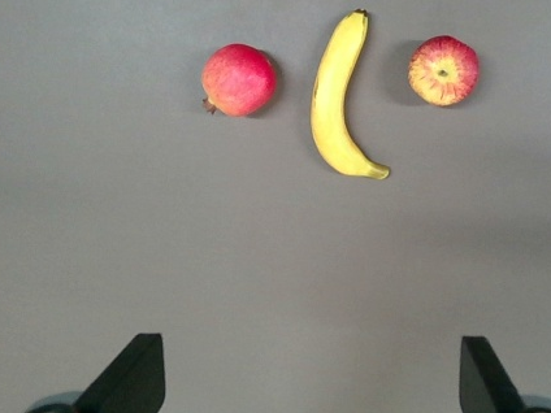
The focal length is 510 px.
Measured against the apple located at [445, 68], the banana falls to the left in the image.
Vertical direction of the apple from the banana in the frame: up
